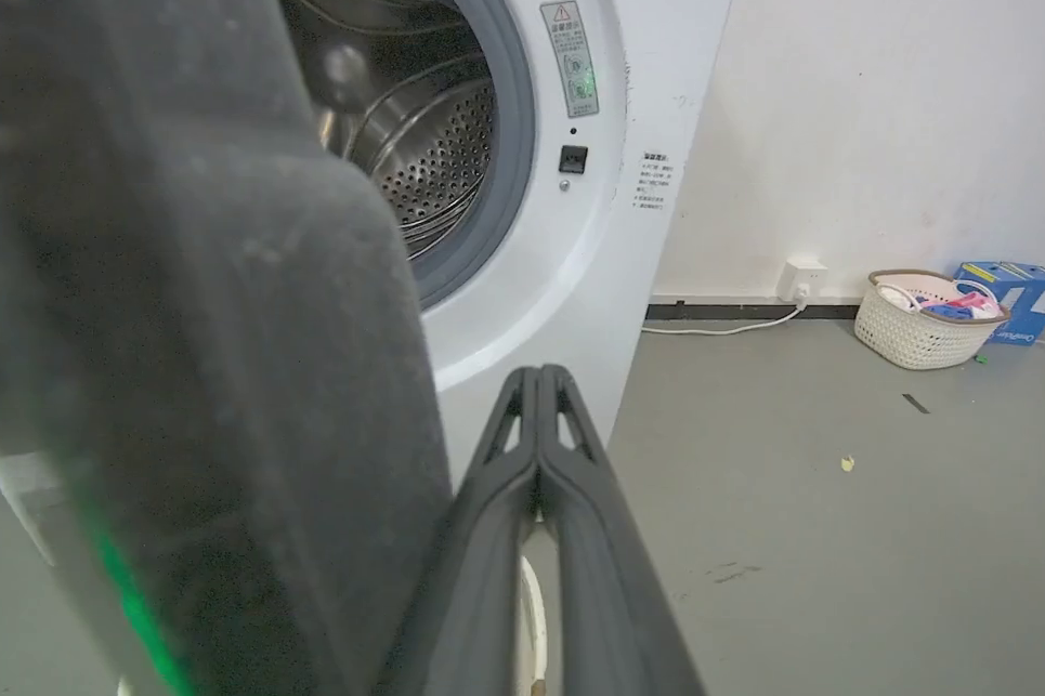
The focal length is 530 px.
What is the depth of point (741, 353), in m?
1.141
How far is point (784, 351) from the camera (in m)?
1.170
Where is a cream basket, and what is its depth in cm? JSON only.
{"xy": [930, 332], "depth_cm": 111.3}
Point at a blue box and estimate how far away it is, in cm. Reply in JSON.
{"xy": [1016, 288], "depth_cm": 121.9}
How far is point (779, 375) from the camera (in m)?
1.087
